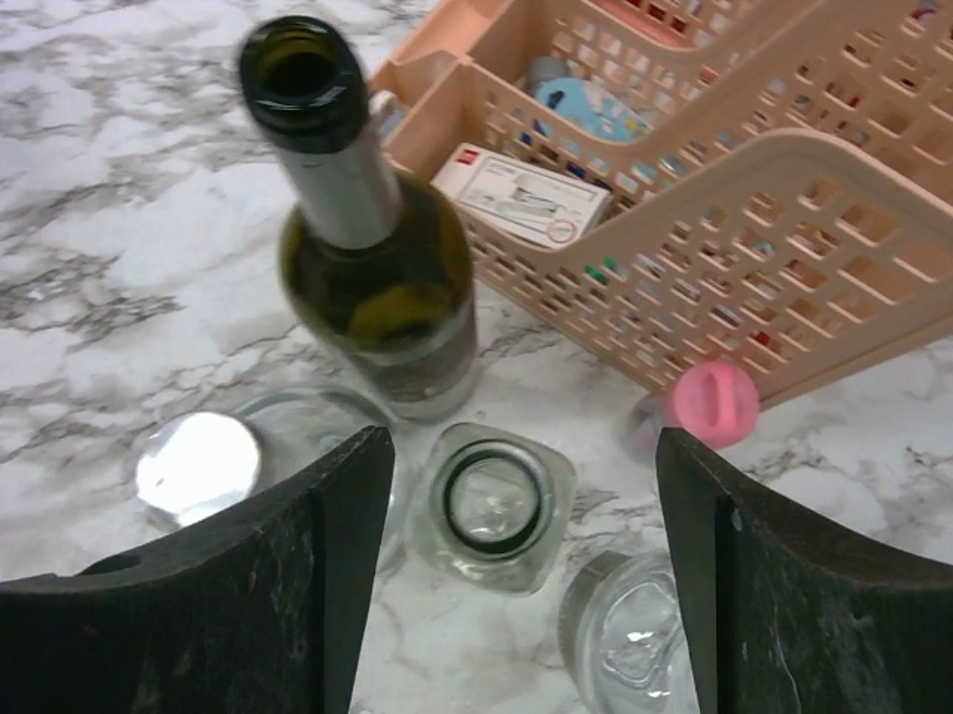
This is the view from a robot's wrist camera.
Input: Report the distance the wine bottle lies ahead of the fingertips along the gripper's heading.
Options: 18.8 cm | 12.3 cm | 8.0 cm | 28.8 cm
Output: 8.0 cm
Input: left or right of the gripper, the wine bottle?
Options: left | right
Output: left
